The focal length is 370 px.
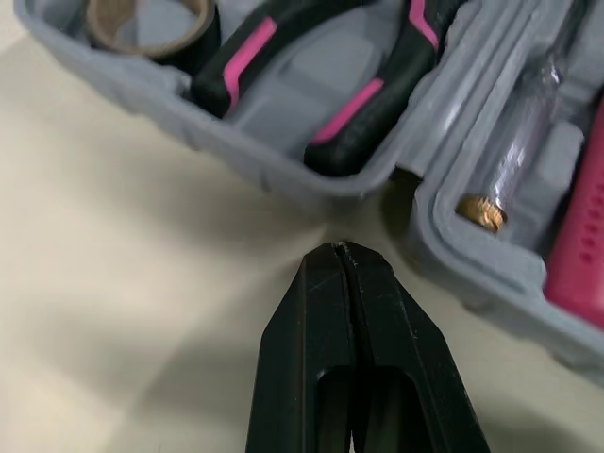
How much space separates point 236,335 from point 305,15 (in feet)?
0.32

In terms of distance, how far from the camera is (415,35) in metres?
0.11

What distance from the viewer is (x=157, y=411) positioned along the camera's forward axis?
0.08 metres

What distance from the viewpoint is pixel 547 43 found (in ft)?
0.37

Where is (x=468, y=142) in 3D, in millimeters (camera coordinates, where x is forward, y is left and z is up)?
(94, -41, 22)

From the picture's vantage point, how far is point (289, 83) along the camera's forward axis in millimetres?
107

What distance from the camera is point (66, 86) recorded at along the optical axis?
0.11 metres

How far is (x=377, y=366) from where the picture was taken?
0.06m

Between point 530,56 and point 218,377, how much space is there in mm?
124

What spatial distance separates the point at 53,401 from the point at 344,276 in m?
0.07

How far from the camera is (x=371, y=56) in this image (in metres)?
0.11

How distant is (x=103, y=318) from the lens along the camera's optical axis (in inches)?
3.55

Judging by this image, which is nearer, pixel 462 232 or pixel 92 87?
pixel 462 232

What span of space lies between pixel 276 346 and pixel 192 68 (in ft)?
0.29

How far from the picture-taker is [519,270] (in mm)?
80

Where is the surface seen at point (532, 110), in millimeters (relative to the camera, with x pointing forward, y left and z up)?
(104, -64, 33)

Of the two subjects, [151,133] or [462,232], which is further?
[151,133]

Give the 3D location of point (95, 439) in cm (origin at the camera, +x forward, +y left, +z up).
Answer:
(8.1, 4.6, -4.6)

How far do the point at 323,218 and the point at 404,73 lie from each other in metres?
0.05

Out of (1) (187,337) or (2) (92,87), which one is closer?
(1) (187,337)

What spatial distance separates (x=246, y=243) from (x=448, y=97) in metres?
0.07
